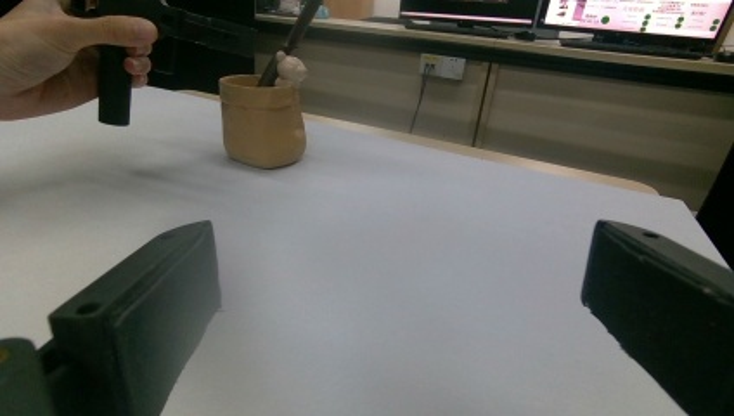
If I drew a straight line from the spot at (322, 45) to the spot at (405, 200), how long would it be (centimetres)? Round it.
About 148 centimetres
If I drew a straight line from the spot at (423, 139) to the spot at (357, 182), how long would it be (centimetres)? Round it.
About 24 centimetres
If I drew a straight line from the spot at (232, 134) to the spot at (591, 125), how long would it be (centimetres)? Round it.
About 138 centimetres
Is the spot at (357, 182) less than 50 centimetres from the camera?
Yes
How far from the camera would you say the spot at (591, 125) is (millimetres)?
About 1351 millimetres
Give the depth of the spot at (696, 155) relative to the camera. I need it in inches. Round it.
About 49 inches
